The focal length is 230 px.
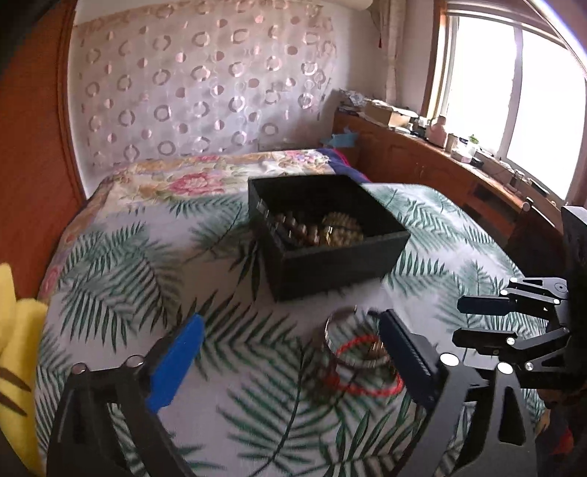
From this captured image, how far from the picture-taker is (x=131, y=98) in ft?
4.00

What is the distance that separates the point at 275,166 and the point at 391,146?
3.037 feet

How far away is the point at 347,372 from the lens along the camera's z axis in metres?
0.14

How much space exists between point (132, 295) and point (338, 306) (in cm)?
19.3

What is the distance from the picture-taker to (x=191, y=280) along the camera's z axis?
19.7 cm

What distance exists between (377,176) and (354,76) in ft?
3.74

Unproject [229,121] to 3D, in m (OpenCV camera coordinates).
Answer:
(-0.548, -1.011, 1.727)

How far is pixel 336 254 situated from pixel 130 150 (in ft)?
6.83

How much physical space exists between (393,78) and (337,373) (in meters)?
2.31

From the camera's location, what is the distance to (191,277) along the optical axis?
199 millimetres

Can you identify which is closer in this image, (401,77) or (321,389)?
(321,389)

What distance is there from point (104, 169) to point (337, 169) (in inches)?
76.41

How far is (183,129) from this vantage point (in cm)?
159.9

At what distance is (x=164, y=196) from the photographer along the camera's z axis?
849 mm

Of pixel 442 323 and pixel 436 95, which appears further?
pixel 436 95

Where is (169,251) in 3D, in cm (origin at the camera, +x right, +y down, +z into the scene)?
(-13.5, 1.2, 22.2)

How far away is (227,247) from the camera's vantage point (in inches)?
9.30

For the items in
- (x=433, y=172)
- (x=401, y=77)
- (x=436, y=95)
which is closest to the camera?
(x=433, y=172)

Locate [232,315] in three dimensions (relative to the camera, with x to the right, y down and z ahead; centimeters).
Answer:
(-5.0, 6.2, 17.4)

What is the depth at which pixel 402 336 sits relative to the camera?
0.08m

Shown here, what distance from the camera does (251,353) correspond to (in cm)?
15.0

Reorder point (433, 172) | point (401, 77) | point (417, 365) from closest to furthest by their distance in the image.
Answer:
point (417, 365) < point (433, 172) < point (401, 77)
